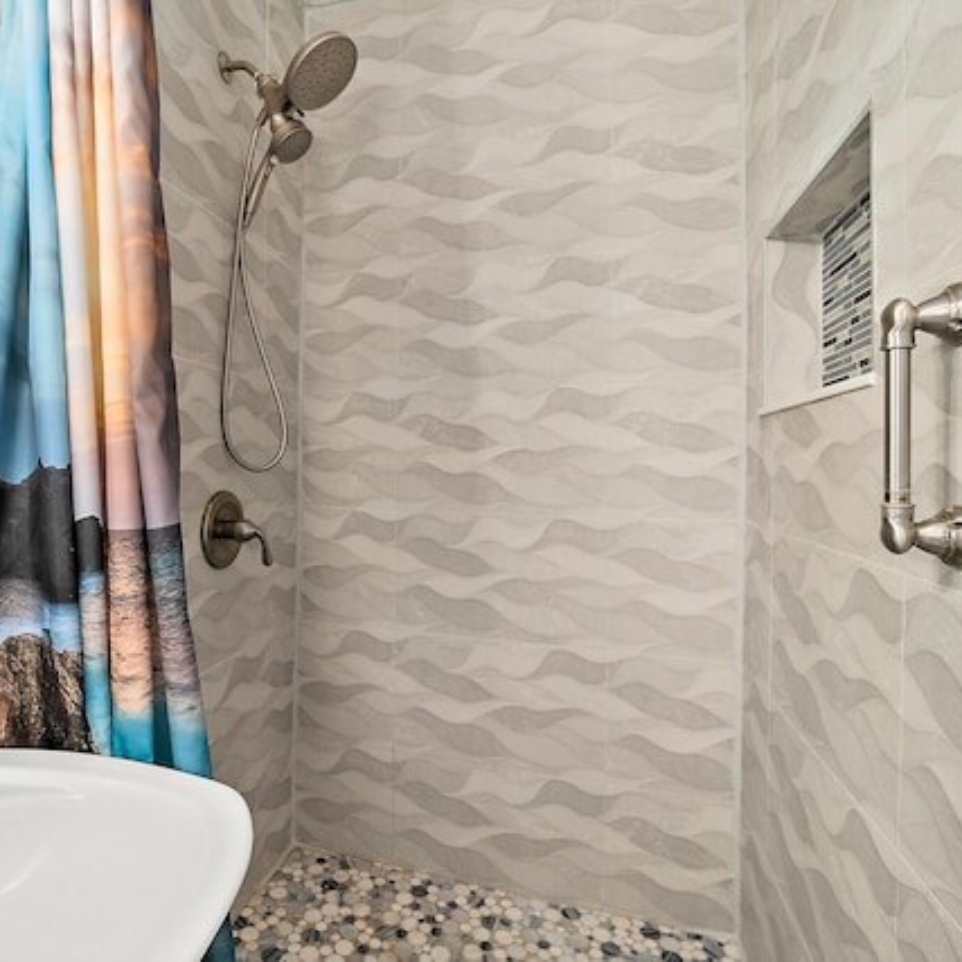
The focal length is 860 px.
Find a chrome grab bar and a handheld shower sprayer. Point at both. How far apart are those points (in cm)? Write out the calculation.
Chrome grab bar: at (897, 429), depth ≈ 79.4 cm
Handheld shower sprayer: at (284, 149), depth ≈ 150.4 cm
Difference in the image plane ≈ 83.5 cm
Depth difference = 150.4 - 79.4 = 71.0 cm
Distance = sqrt(difference in the image plane^2 + depth difference^2) = sqrt(83.5^2 + 71.0^2) = 109.6 cm
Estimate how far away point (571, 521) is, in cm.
169.2
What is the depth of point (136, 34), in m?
1.032
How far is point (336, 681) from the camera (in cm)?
186.1
